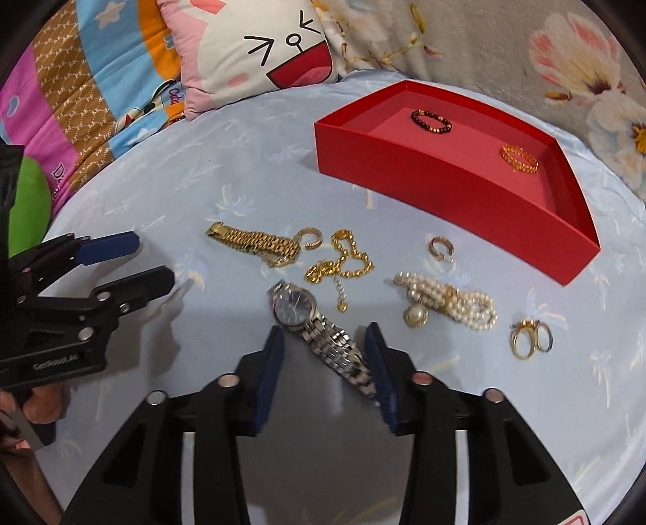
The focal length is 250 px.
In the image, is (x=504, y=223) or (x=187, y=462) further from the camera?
(x=504, y=223)

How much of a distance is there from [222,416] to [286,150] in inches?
9.77

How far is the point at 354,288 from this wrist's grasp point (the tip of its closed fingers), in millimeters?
34

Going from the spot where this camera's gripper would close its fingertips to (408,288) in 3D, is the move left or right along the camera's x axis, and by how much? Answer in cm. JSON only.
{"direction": "right", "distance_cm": 4.5}

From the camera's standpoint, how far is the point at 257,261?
0.158m

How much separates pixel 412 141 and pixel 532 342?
9.19 inches

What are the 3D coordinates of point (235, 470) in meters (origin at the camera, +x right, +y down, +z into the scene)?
(-0.022, 0.049, 0.044)

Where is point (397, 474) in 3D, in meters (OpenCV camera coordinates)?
(0.034, 0.094, 0.084)

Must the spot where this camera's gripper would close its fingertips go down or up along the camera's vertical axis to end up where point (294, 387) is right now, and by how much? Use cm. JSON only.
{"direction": "down", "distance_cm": 2.0}

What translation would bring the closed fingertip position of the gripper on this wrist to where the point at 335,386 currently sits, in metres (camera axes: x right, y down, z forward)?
(0.004, 0.019, -0.017)

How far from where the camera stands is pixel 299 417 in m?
0.104

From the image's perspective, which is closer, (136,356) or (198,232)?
(136,356)

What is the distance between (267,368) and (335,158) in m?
0.165

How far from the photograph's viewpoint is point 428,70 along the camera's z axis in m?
0.350

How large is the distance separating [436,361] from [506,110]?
452mm

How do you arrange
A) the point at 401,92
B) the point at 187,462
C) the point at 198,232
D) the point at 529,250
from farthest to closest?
the point at 401,92 > the point at 198,232 > the point at 529,250 > the point at 187,462

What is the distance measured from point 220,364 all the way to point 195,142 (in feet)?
1.019

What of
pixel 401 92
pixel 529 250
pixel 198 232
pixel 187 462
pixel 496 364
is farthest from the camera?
pixel 401 92

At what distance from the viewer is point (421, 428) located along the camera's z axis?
56mm

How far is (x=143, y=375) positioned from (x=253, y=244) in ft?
0.372

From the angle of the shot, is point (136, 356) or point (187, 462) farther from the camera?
point (136, 356)

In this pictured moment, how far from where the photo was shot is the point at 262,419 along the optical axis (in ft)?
0.235

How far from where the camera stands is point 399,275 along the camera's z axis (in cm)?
13.6

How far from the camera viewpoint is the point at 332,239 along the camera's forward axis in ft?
0.536

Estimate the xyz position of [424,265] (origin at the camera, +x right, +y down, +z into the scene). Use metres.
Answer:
(0.063, -0.004, 0.150)

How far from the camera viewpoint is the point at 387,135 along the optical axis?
0.251 metres

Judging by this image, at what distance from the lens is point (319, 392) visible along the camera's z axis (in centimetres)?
11.1
